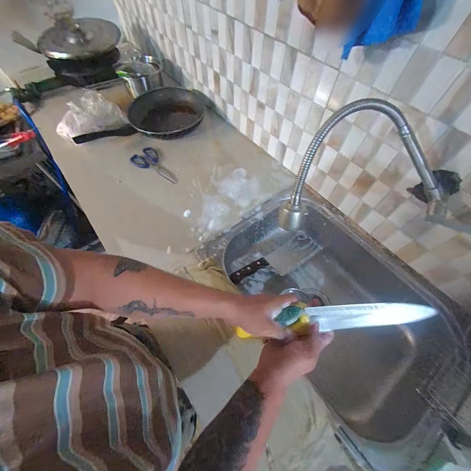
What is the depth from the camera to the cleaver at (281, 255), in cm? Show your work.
Edges: (236, 285), (311, 238)
Physical span across the view ≈ 27.7 cm
Span in pixels = √((311 - 236)² + (285 - 238)²) = 89 px
Focal length ≈ 220 px
Distance = focal length × physical span / span in pixels = 220 × 27.7 / 89 = 68.5 cm
